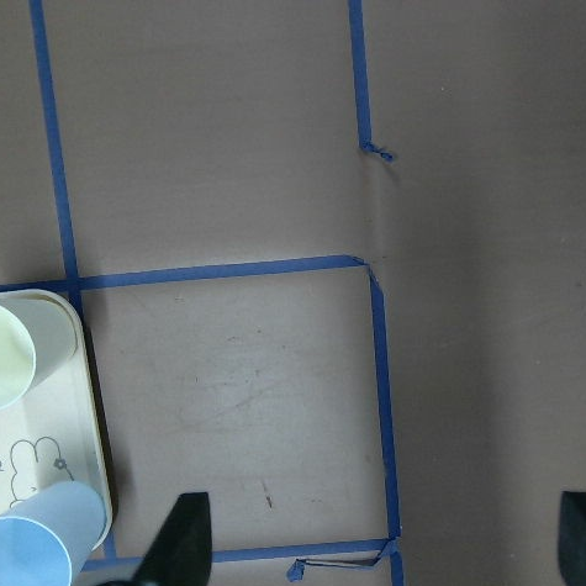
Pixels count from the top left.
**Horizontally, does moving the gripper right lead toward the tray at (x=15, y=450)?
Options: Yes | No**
No

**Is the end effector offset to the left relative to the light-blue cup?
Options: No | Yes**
No

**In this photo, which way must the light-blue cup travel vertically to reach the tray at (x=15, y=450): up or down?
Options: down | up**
up

